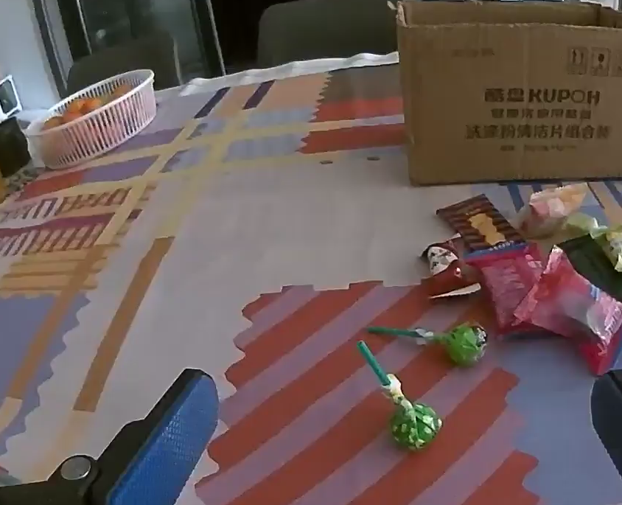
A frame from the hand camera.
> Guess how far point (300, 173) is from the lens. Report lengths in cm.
Around 47.1 centimeters.
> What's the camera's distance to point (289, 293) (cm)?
I'd estimate 33.5 centimeters.
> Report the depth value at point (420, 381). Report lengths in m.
0.251 meters.
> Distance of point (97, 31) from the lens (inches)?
68.1 inches, roughly.
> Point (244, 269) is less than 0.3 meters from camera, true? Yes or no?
no
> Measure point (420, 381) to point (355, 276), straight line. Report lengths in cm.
Somewhere around 10.5 centimeters.
